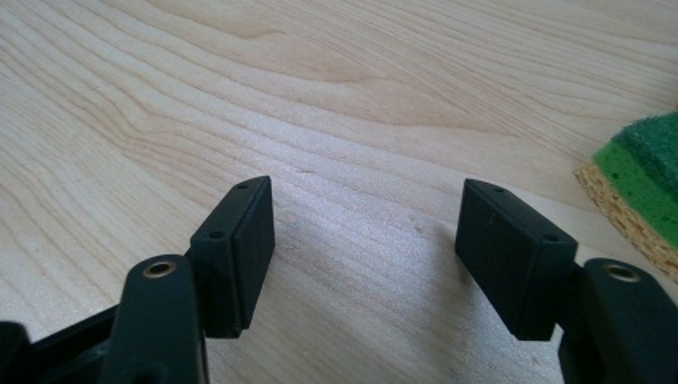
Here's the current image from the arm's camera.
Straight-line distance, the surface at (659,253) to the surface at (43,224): 188 mm.
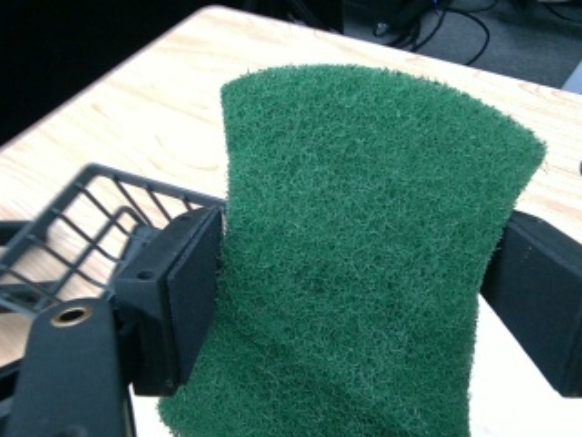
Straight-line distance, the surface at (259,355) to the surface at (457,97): 67 mm.
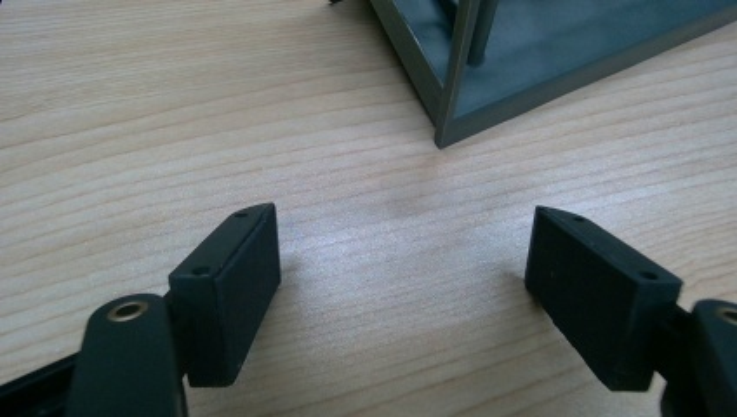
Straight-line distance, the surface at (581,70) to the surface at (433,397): 119 mm.
